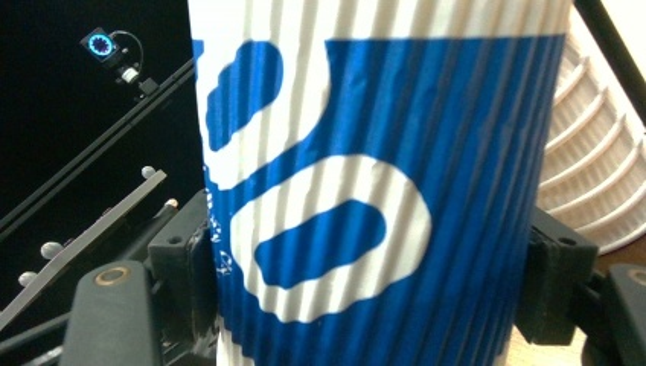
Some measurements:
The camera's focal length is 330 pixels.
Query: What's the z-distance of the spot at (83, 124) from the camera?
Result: 37.0 inches from the camera.
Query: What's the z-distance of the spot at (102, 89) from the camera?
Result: 37.8 inches from the camera.
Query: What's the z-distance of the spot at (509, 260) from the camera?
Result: 2.4 inches from the camera.
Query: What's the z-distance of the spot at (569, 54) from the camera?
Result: 4.9 inches from the camera.
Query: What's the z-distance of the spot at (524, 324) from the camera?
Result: 2.9 inches from the camera.
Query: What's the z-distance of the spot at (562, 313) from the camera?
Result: 2.7 inches from the camera.
